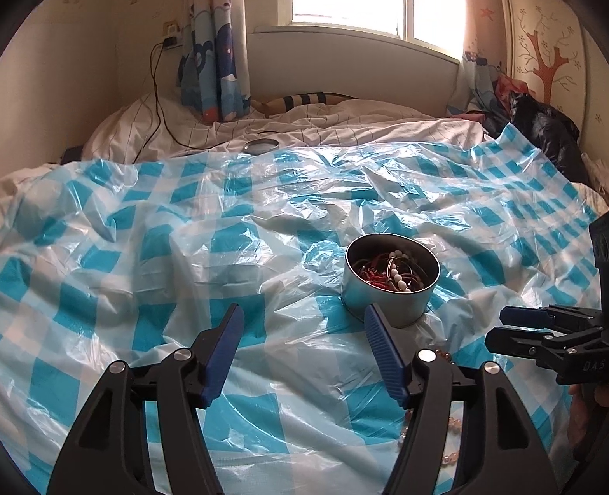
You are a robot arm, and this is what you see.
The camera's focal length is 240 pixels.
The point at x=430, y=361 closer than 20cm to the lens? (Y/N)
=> Y
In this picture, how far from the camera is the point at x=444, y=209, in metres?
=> 0.375m
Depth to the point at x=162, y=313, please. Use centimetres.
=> 21.4cm
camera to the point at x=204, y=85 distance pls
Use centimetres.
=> 61.2cm
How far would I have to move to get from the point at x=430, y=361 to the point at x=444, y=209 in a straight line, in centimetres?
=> 38.4cm
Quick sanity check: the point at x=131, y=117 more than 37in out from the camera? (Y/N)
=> N
